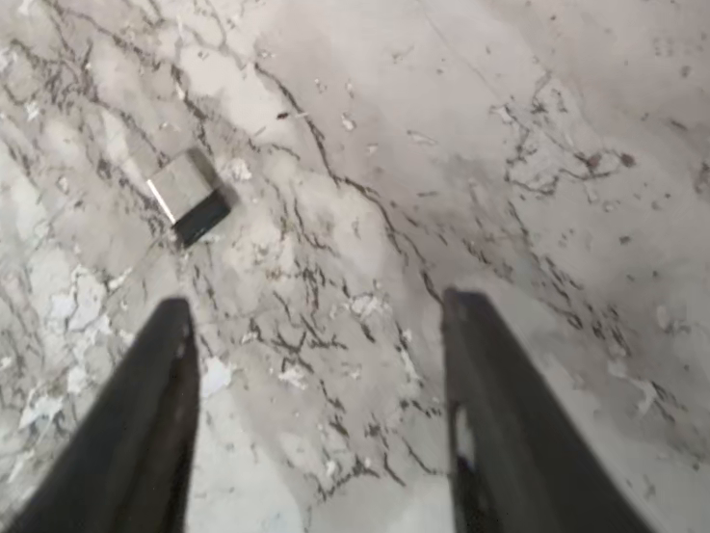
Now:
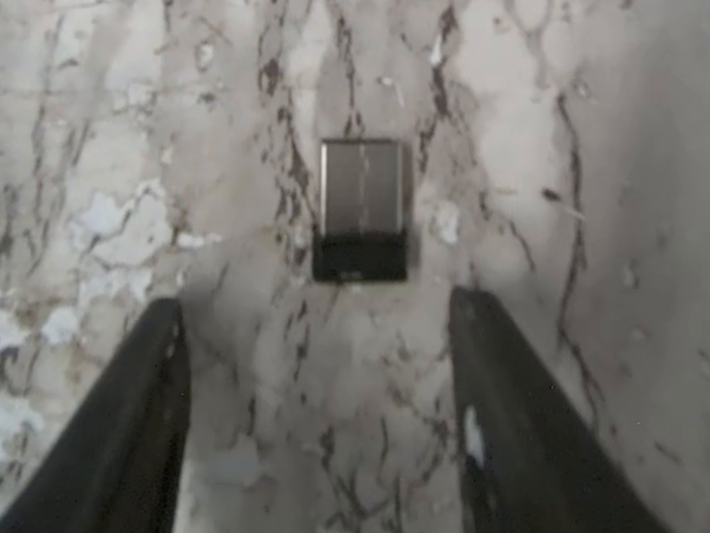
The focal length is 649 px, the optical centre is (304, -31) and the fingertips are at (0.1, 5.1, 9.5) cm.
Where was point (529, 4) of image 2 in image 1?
[210, 33]
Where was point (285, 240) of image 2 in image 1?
[164, 243]
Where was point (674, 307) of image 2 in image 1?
[381, 121]
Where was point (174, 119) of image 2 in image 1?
[68, 228]
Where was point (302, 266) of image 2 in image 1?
[181, 249]
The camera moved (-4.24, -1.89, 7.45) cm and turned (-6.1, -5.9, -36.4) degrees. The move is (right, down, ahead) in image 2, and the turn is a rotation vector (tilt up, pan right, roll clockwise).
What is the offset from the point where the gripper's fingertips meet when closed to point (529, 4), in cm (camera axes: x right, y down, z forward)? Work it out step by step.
Same point in image 1: (210, 33)
Lens distortion: small
With the camera's turn undone = (210, 33) rotated by (6.1, 5.9, 36.4) degrees = (275, -79)
Shift in x = 275 - 529 = -254 px
Pixels from centre = 275 - 304 = -29 px
Depth = (focal length * move right - pixels from centre * move ahead) / shift = (649 * (-4.24) - (-29) * 7.45) / (-254) = (-2751.76 - (-216.05)) / (-254) = -2535.71 / (-254) = 10.0 cm
Right of the camera = (x - centre x) * depth / focal length = (529 - 304) * 10.0 / 649 = 3.5 cm
Down from the camera = (y - centre y) * depth / focal length = (4 - (-31)) * 10.0 / 649 = 0.5 cm
From the fingertips = (right, down, depth) - fingertips = (3.5, 0.5, 10.0) - (0.1, 5.1, 9.5) = (3.4, -4.6, 0.5) cm
Between the fingers? no
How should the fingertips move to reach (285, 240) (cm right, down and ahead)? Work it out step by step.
Same point in image 1: (164, 243)
Lens distortion: small
With the camera's turn undone = (164, 243) rotated by (6.1, 5.9, 36.4) degrees = (125, 56)
Shift in y = 56 - 240 = -184 px
Pixels from centre = 56 - (-31) = 87 px
Depth = (focal length * move down - pixels from centre * move ahead) / shift = (649 * (-1.89) - 87 * 7.45) / (-184) = (-1226.61 - 648.15) / (-184) = -1874.76 / (-184) = 10.2 cm
Right of the camera: about -0.3 cm
Down from the camera: about 4.0 cm
From the fingertips = (right, down, depth) - fingertips = (-0.3, 4.0, 10.2) - (0.1, 5.1, 9.5) = (-0.4, -1.1, 0.7) cm
Between the fingers? maybe
